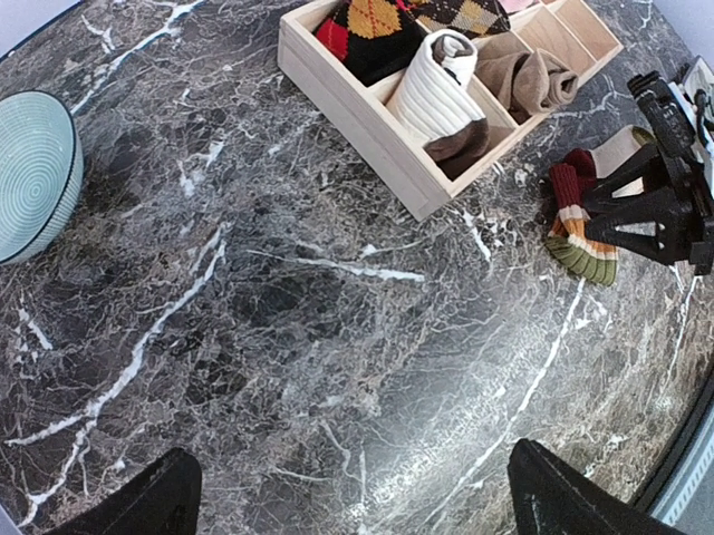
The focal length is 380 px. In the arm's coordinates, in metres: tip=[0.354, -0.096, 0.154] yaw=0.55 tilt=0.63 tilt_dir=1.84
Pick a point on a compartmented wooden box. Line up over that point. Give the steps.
Compartmented wooden box: at (566, 28)
Where the gripper would land: (310, 397)
Offset right in the image: about 0.220 m
Offset up in the image: about 0.296 m
Image right, in the arm's axes = (cos(yaw), sin(yaw)) = (cos(0.55), sin(0.55)) = (0.853, 0.523)
Image up, in the arm's axes = (-sin(yaw), cos(yaw)) = (-0.523, 0.853)
Move = offset right * image right + offset up * image up = 0.220 * (0.853, 0.523) + 0.296 * (-0.523, 0.853) = (0.033, 0.368) m
Target = tip + move = (0.354, -0.096) + (0.033, 0.368) = (0.387, 0.272) m
Length of the move = sqrt(0.033^2 + 0.368^2) = 0.369 m
Lined up before the move (within 0.02 m)? 0.369 >= 0.02, so no
